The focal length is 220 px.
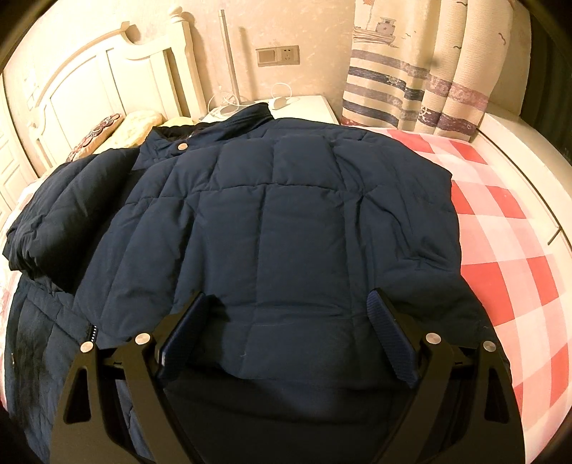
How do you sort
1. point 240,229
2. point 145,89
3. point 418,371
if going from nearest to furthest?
point 418,371, point 240,229, point 145,89

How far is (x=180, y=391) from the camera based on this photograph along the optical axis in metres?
0.071

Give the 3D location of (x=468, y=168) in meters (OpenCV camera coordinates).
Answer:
(0.244, -0.092, 0.213)

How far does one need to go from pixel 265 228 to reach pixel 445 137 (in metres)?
0.338

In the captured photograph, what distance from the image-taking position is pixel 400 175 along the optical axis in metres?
0.147

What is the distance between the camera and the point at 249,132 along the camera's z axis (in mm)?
231

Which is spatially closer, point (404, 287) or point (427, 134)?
point (404, 287)

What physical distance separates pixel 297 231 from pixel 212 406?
98 mm

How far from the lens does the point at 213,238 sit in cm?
12.2

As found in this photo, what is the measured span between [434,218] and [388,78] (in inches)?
23.55

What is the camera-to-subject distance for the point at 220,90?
79.7 cm

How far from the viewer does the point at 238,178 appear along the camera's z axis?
14.8 cm

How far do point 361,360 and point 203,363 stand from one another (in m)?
0.071

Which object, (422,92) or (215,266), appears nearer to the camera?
(215,266)

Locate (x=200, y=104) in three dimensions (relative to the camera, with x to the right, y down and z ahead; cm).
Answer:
(-38.6, -59.2, 80.6)

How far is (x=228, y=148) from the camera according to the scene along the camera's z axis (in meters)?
0.177

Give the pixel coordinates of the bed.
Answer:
(507, 271)

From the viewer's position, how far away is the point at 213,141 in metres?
0.224
